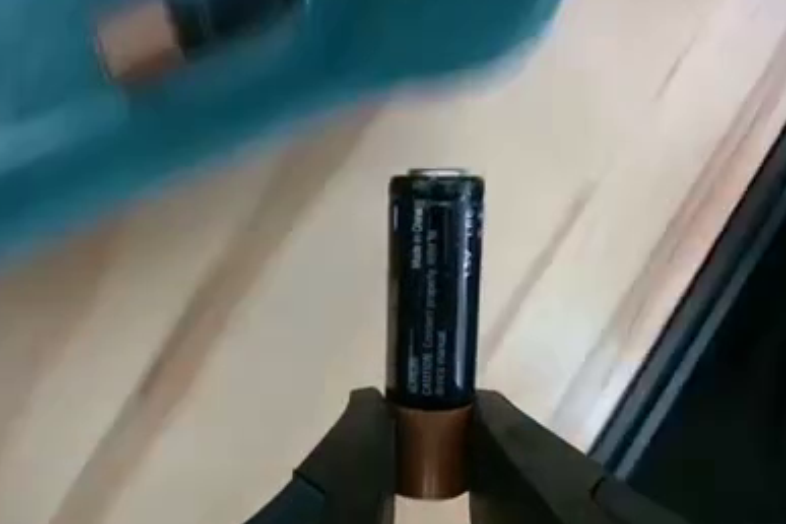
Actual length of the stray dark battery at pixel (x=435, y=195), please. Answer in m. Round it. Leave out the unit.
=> 0.05
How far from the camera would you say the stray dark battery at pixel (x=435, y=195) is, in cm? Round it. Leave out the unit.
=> 9
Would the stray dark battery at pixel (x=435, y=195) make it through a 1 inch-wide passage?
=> Yes
